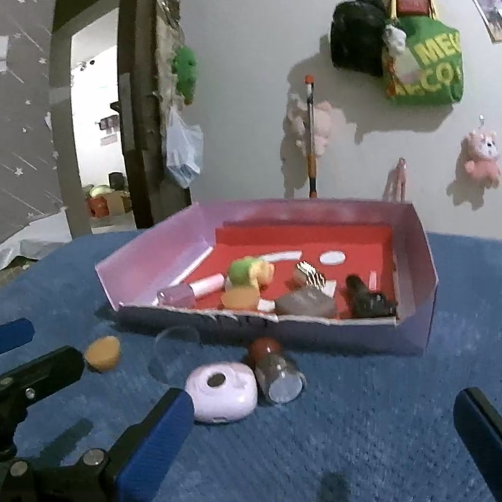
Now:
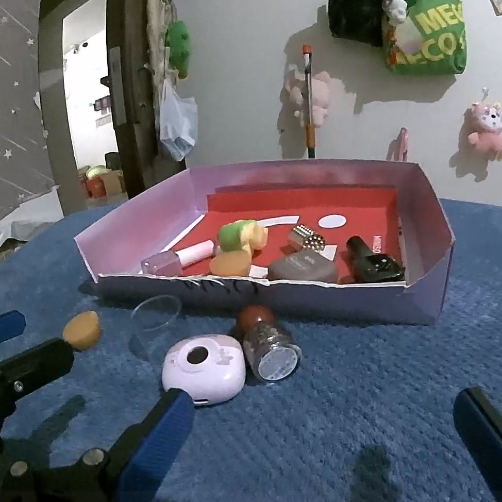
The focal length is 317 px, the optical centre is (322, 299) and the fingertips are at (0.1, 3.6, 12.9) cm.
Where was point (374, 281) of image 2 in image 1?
[370, 316]
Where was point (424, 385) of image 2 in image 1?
[411, 407]
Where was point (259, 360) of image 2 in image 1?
[269, 385]
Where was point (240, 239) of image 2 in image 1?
[249, 275]
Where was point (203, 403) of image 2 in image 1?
[221, 421]
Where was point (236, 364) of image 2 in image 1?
[249, 388]
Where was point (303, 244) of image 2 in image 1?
[306, 281]
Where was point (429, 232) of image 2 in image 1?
[420, 270]
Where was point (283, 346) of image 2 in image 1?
[290, 373]
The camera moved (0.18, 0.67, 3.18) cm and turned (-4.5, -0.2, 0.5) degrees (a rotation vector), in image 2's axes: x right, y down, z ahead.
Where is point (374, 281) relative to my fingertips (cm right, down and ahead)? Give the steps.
Same point in image 1: (370, 316)
Lens distortion: small
Without the rotation = (370, 316) rotated by (4.5, 0.2, -0.5) degrees = (371, 291)
Parallax in y = 291 − 281 = 10 px
Pixels from centre = 291 − 299 = -8 px
Depth = (focal length × move down − pixels from centre × move ahead) / parallax = (317 × 0.67 − (-8) × 3.18) / 10 = (212.39 − (-25.44)) / 10 = 237.83 / 10 = 23.8 cm
Right of the camera = (x − centre x) × depth / focal length = (374 − 322) × 23.8 / 317 = 3.9 cm
Down from the camera = (y − centre y) × depth / focal length = (281 − 299) × 23.8 / 317 = -1.4 cm
From the fingertips = (right, down, depth) − fingertips = (3.9, -1.4, 23.8) − (0.1, 3.6, 12.9) = (3.8, -5.0, 10.9) cm
Between the fingers? no
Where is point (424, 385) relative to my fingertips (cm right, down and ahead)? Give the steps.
Same point in image 1: (411, 407)
Lens distortion: small
Without the rotation = (411, 407) rotated by (4.5, 0.2, -0.5) degrees = (411, 379)
Parallax in x = 411 − 424 = -13 px
Pixels from centre = 411 − 322 = 89 px
Depth = (focal length × move right − pixels from centre × move ahead) / parallax = (317 × 0.18 − 89 × 3.18) / (-13) = (57.06 − 283.02) / (-13) = -225.96 / (-13) = 17.4 cm
Right of the camera ≈ 6.0 cm
Down from the camera ≈ 5.0 cm
From the fingertips = (right, down, depth) − fingertips = (6.0, 5.0, 17.4) − (0.1, 3.6, 12.9) = (5.9, 1.4, 4.5) cm
Between the fingers? no
